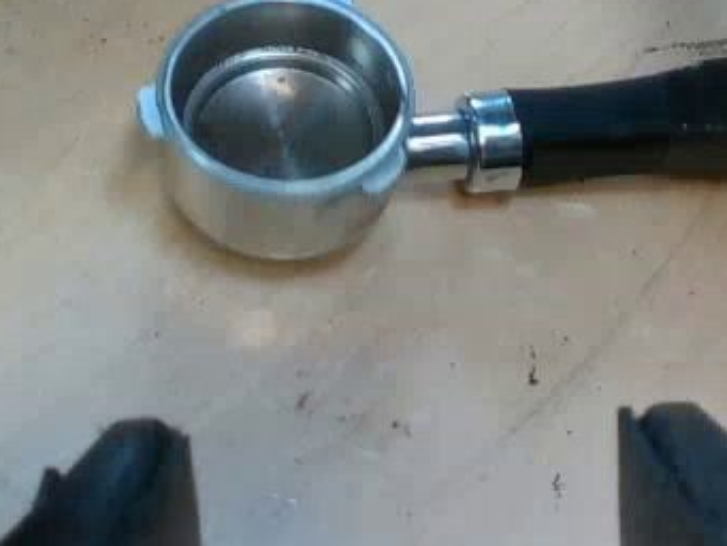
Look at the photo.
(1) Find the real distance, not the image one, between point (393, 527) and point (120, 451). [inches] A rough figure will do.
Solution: 8 inches.
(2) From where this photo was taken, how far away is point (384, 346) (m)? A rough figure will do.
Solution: 0.32 metres.
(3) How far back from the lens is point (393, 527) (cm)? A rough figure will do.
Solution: 30 centimetres.
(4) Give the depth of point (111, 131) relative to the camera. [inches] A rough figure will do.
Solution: 13 inches.
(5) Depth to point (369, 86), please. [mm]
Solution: 307 millimetres.
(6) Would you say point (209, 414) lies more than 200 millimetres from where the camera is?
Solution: Yes.
